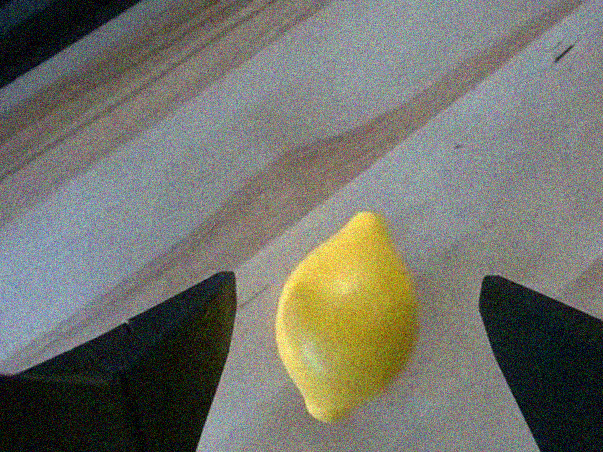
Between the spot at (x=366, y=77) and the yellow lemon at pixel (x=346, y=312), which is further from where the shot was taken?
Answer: The spot at (x=366, y=77).
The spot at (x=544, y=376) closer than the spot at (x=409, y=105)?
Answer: Yes.
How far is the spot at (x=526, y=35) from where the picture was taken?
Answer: 165 mm.
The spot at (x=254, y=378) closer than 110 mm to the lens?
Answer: No.
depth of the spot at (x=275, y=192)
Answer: 150 mm.
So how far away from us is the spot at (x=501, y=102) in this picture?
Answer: 162 mm.
